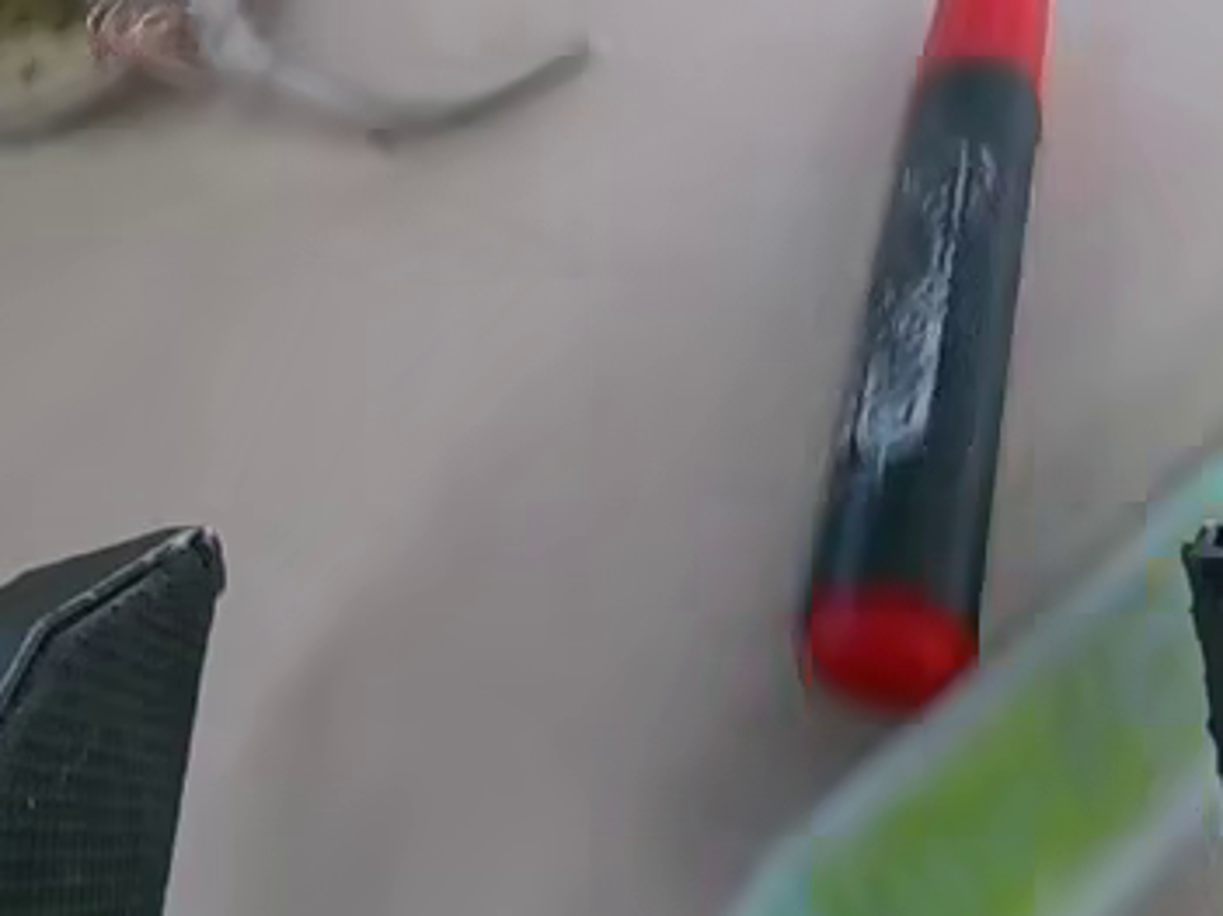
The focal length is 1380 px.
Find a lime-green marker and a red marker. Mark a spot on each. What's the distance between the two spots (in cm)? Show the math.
Lime-green marker: at (925, 914), depth ~ 12.4 cm
Red marker: at (893, 600), depth ~ 13.7 cm
Difference across the image ~ 2.7 cm
Depth difference = 13.7 - 12.4 = 1.3 cm
Straight-line distance = sqrt(difference across the image**2 + depth difference**2) = sqrt(2.7**2 + 1.3**2) = 3.0 cm
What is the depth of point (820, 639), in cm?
13.9
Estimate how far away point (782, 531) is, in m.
0.156
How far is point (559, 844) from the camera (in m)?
0.134
